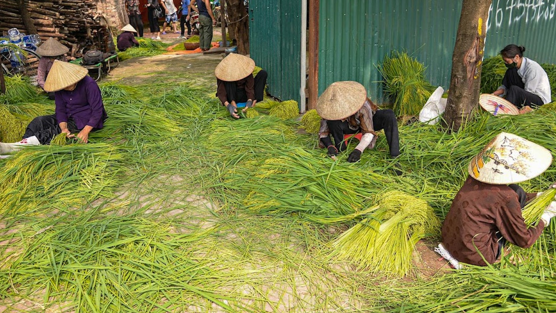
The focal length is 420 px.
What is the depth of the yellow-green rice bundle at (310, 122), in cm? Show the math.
Opposite edges: (313, 109), (313, 134)
Actual span ≈ 29.3 cm
Apparent span = 134 - 109 = 25 px
Distance from the camera = focal length × actual span / apparent span = 420 × 29.3 / 25 = 492.2 cm
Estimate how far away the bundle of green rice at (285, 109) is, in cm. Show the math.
Opposite edges: (268, 112), (298, 108)
Actual span ≈ 39.5 cm
Apparent span = √((298 - 268)² + (112 - 108)²) = 30 px
Distance from the camera = focal length × actual span / apparent span = 420 × 39.5 / 30 = 553.0 cm
